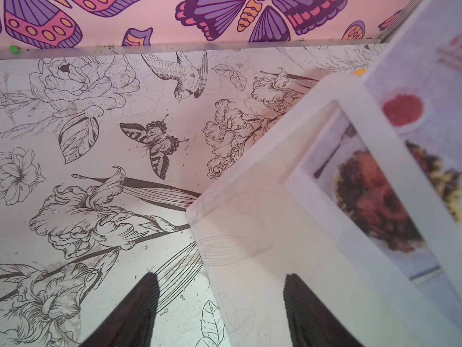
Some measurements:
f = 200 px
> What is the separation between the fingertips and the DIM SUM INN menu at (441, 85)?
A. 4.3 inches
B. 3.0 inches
A
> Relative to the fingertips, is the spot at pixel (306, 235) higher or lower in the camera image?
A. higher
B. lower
A
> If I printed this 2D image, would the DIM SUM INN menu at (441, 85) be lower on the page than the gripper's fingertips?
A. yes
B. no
B
